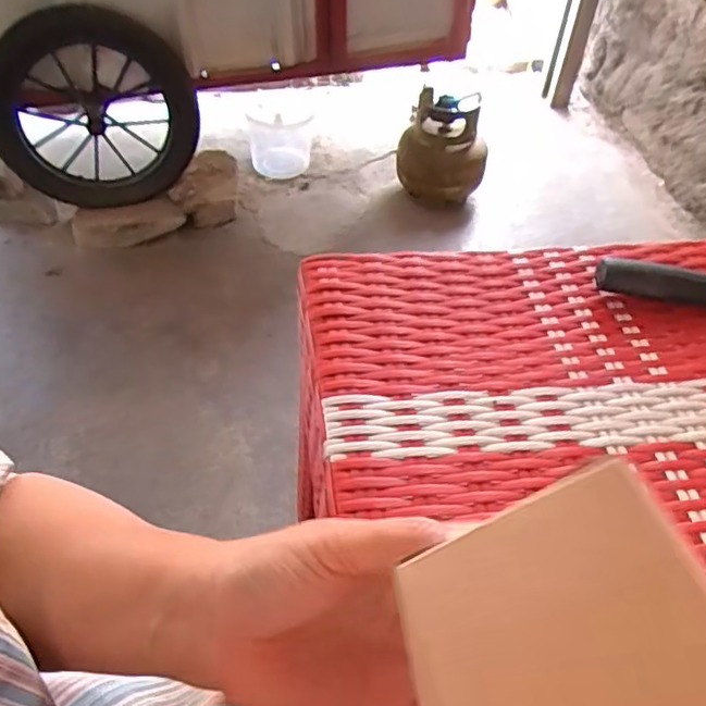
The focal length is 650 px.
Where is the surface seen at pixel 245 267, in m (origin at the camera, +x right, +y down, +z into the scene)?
(-0.258, -0.206, 1.547)

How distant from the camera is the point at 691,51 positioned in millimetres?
1892

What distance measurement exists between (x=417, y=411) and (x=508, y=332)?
10.0 centimetres

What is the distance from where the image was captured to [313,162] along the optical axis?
6.585 ft

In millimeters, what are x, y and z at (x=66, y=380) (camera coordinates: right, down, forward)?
(-624, 59, 1407)

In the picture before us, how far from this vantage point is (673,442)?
1.290 ft

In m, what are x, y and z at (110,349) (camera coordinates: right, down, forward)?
(-0.527, -0.007, 1.402)

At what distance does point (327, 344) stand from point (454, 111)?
1409 mm

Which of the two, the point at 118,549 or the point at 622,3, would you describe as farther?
the point at 622,3

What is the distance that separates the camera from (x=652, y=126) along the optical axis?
2060mm

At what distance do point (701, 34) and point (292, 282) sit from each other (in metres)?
1.445

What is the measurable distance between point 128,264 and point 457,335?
126.4cm

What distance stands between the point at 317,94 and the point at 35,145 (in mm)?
1088

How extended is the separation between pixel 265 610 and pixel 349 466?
133mm

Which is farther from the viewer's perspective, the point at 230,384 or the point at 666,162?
the point at 666,162

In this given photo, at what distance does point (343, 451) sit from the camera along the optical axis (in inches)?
14.67

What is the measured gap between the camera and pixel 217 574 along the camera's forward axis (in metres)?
0.251

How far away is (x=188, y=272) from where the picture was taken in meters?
1.540

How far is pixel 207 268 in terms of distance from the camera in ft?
5.078

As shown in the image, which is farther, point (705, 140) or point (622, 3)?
point (622, 3)

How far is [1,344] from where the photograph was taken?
1474 millimetres

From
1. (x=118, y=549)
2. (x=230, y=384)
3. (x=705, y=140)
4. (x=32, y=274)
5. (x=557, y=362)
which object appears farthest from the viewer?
(x=705, y=140)

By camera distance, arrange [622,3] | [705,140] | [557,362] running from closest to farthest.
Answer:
[557,362] → [705,140] → [622,3]
